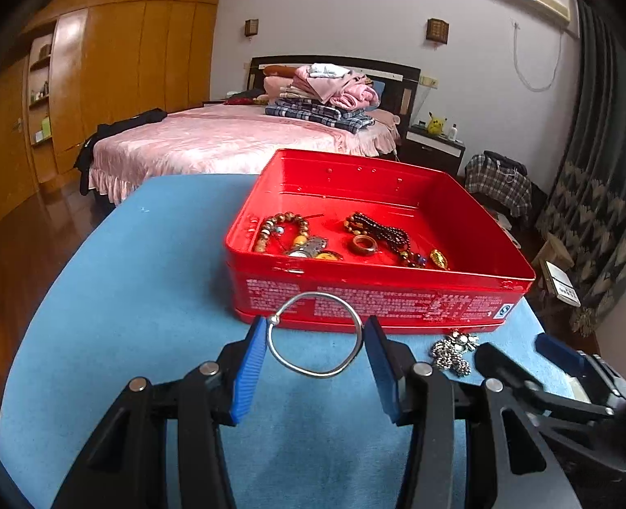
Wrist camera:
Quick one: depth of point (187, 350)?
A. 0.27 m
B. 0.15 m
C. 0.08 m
B
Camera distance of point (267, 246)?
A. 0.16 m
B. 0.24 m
B
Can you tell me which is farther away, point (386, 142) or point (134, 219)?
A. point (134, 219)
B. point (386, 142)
B
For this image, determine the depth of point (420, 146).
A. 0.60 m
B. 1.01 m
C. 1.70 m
C
